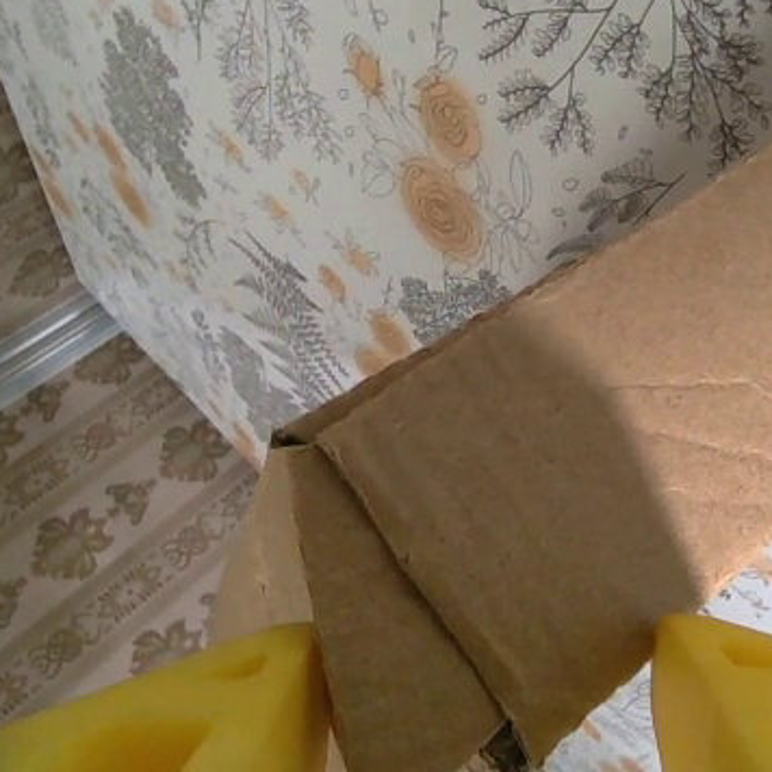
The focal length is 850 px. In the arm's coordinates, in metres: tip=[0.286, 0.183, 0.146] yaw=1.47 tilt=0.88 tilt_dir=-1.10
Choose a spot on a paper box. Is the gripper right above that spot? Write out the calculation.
Paper box: pixel (486, 523)
Where the gripper would land: (496, 660)
Error right in the image ≈ -0.009 m
Error up in the image ≈ 0.010 m
Image right, in the arm's axes = (cos(yaw), sin(yaw)) = (cos(1.47), sin(1.47)) = (0.101, 0.995)
Image up, in the arm's axes = (-sin(yaw), cos(yaw)) = (-0.995, 0.101)
Move = error right × image right + error up × image up = -0.009 × (0.101, 0.995) + 0.010 × (-0.995, 0.101) = (-0.011, -0.008) m
Target = tip + move = (0.286, 0.183) + (-0.011, -0.008) = (0.275, 0.175) m
Distance to move = √((-0.011)² + (-0.008)²) = 0.014 m
Lined up (within 0.02 m)? 0.014 < 0.02, so yes
